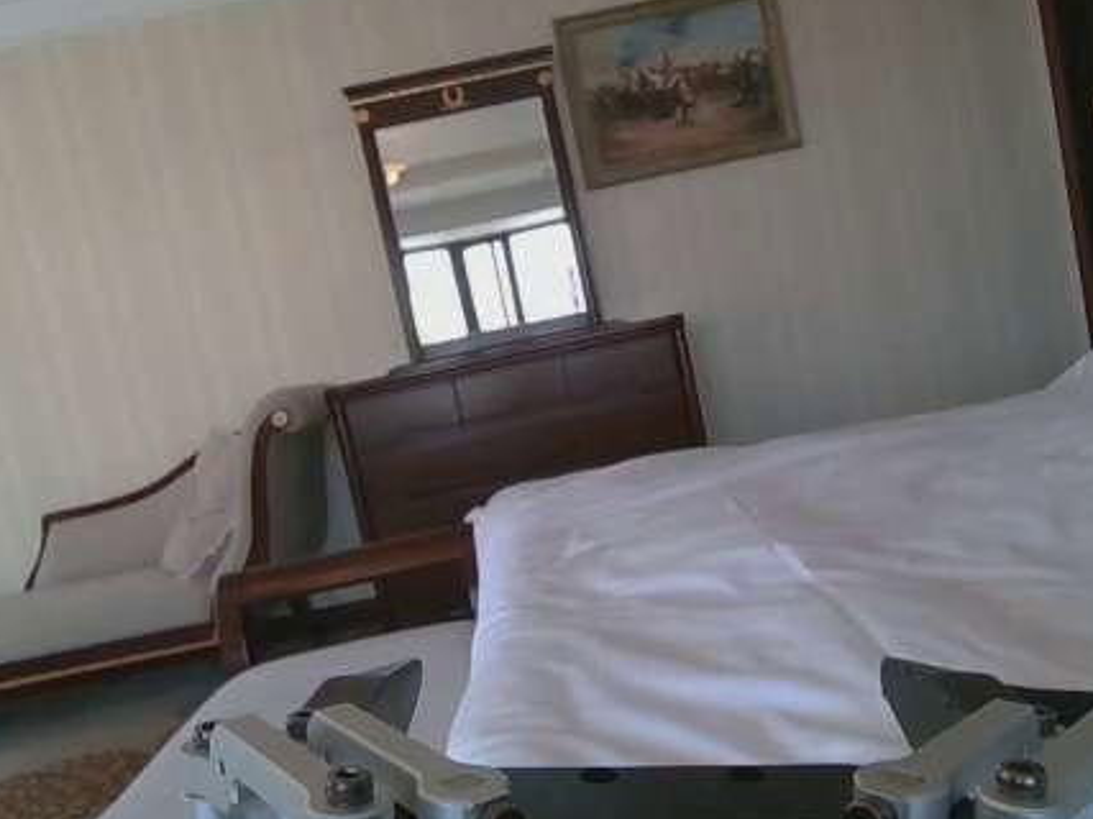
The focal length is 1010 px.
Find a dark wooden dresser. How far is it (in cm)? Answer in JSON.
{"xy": [436, 433], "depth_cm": 319.7}
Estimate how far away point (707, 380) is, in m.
3.730
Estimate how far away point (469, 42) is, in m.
3.579
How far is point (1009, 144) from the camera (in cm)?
372.9
